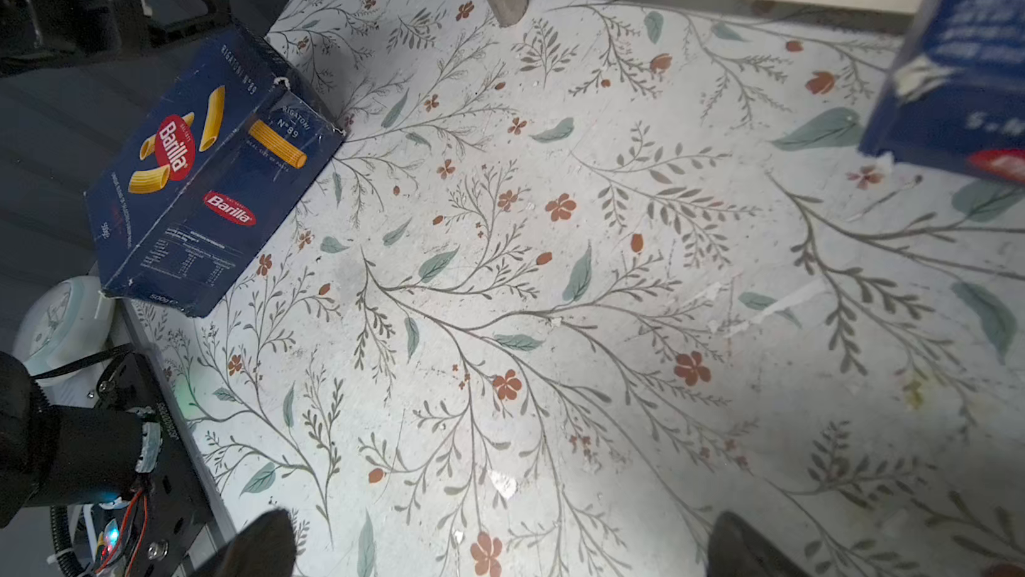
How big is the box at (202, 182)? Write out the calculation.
Actual size: about 20.0 cm
Opposite edges: (115, 295), (292, 67)
Apparent size = sqrt((292 - 115)^2 + (295 - 67)^2) = 289 px
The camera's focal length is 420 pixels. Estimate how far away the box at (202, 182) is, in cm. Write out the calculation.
Distance from the camera = focal length * actual size / apparent size = 420 * 20.0 / 289 = 29.1 cm
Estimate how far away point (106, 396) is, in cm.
37.1
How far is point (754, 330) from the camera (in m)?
0.177
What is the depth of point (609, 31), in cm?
26.0
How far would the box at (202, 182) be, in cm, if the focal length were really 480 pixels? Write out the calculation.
Distance from the camera = focal length * actual size / apparent size = 480 * 20.0 / 289 = 33.2 cm
